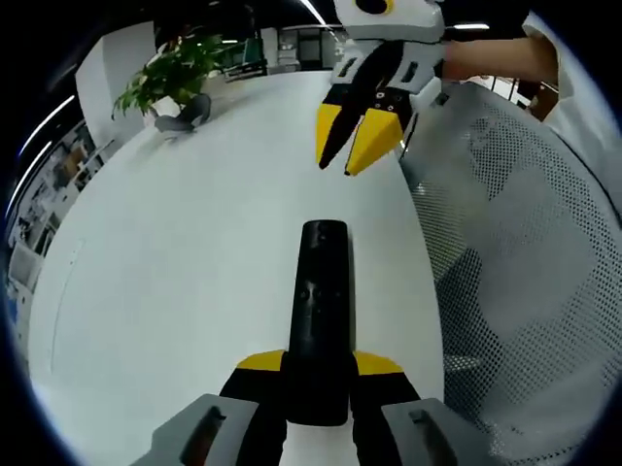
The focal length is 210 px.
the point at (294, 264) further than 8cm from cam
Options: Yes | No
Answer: Yes
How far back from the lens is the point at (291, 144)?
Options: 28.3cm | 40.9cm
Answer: 28.3cm
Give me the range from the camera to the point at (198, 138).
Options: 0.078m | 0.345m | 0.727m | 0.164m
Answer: 0.345m
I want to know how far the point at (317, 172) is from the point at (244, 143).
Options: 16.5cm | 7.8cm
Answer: 16.5cm
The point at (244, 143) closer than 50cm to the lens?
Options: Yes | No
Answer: Yes
